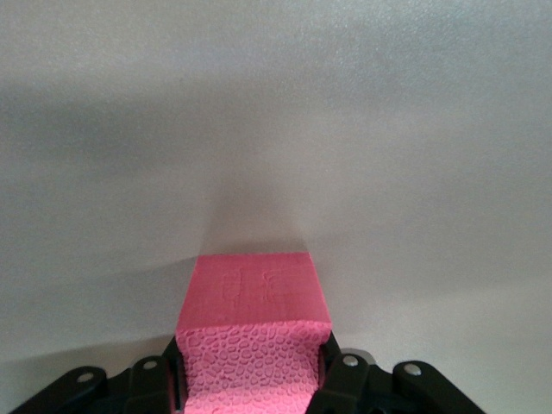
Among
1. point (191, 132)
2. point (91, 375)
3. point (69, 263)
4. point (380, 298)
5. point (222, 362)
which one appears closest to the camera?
point (91, 375)

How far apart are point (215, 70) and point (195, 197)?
5.8cm

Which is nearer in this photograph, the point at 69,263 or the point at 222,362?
the point at 222,362

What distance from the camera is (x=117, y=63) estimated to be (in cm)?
13.5

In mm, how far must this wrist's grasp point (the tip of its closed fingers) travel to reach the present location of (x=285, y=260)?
37

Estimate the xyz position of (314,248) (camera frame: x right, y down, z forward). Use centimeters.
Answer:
(1.9, 2.1, 17.7)

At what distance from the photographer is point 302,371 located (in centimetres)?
13.2

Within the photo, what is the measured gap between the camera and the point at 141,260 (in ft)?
0.563

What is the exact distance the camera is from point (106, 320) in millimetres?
185

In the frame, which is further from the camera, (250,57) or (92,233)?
(92,233)

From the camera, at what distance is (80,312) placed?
0.598ft

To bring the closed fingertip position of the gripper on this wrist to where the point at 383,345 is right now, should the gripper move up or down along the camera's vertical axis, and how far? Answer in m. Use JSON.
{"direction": "down", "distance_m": 0.026}

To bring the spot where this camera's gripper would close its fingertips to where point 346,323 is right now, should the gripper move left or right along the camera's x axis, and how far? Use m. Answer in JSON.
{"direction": "right", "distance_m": 0.051}

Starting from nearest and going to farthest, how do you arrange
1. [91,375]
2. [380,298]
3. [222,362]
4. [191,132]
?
[91,375] < [222,362] < [191,132] < [380,298]

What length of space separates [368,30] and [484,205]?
0.107 metres

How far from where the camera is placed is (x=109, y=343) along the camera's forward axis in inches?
7.56

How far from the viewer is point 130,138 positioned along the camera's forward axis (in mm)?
147

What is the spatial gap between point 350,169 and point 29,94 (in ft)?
0.471

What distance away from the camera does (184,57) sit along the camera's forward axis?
13.6 cm

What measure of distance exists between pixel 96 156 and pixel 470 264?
7.96 inches

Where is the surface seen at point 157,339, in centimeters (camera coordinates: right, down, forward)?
(-7.0, 7.6, 19.3)

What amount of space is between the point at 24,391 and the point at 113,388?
0.148m

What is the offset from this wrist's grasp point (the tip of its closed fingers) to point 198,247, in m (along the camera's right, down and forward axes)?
(-0.030, -0.039, 0.007)

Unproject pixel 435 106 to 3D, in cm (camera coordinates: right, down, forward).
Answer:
(7.2, -4.7, 15.1)

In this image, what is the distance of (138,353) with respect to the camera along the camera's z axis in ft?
0.643

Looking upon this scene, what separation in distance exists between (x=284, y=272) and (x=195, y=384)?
0.060m

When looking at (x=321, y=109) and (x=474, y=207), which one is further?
(x=474, y=207)
